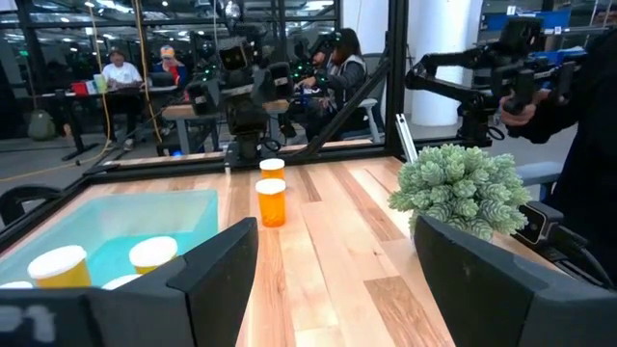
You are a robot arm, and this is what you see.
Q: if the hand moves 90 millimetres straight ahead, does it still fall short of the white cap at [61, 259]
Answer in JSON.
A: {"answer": true}
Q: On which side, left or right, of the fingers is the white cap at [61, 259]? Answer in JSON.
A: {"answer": "left"}
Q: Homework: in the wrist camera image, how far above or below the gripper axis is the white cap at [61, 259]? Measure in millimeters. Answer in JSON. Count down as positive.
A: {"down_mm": 127}
